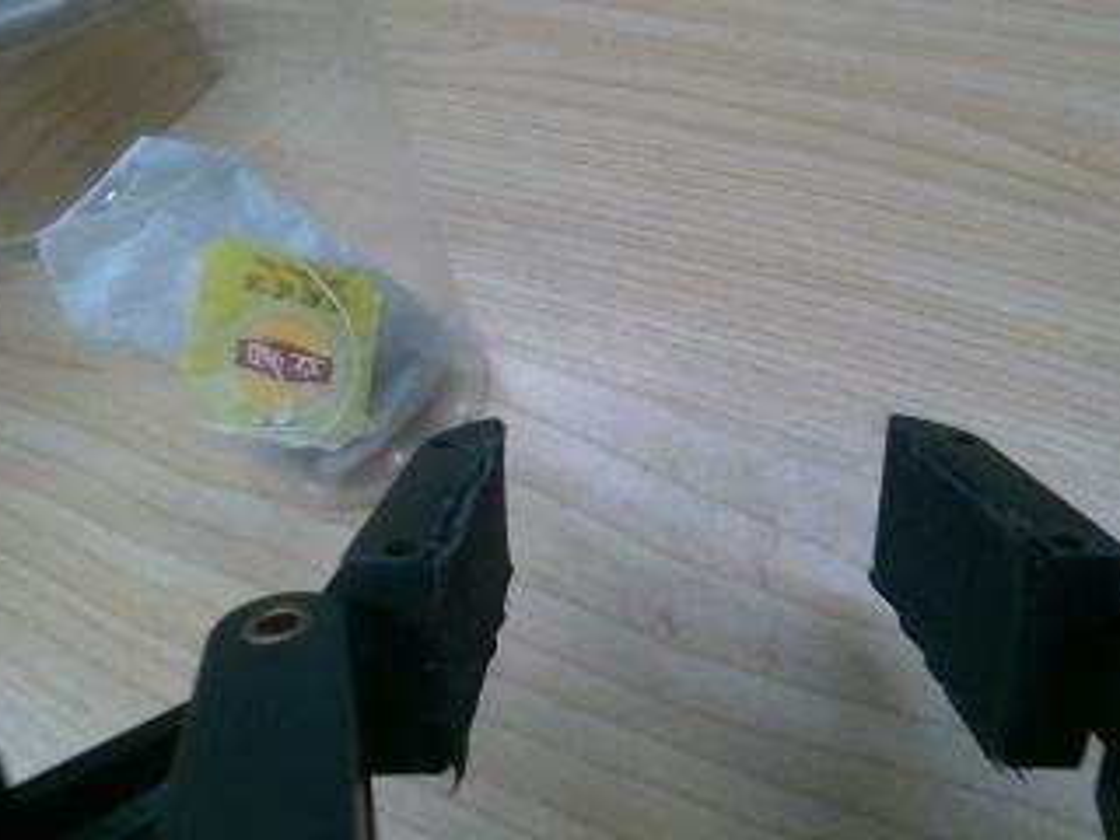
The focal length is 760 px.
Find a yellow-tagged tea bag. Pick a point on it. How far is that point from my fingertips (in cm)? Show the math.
Where the fingertips would meet: pixel (689, 464), depth ≈ 11.2 cm
Yellow-tagged tea bag: pixel (288, 316), depth ≈ 12.6 cm
Forward = object depth - fingertip depth = 12.6 - 11.2 = 1.4 cm
Right of the fingertips ≈ -6.5 cm
Down from the fingertips ≈ -2.4 cm
Straight-line distance = √(forward² + right² + down²) = √(1.4² + (-6.5)² + (-2.4)²) = 7.1 cm
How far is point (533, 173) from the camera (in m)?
0.184
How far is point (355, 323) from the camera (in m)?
0.132
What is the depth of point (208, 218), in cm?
12.2
